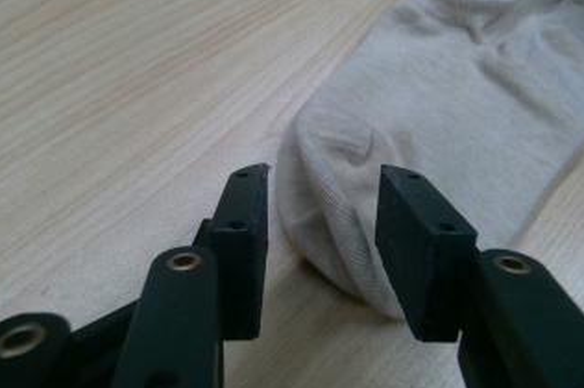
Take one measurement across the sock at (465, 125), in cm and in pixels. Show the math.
Actual span ≈ 8.9 cm
Edge pixels: (365, 41), (546, 193)
Apparent span = sqrt((546 - 365)^2 + (193 - 41)^2) = 236 px
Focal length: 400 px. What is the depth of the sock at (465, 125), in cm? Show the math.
Depth = focal length * actual span / apparent span = 400 * 8.9 / 236 = 15.1 cm
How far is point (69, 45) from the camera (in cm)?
17.1
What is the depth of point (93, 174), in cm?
14.1
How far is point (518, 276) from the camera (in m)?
0.063
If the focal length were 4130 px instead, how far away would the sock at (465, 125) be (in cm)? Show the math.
Depth = focal length * actual span / apparent span = 4130 * 8.9 / 236 = 155.8 cm
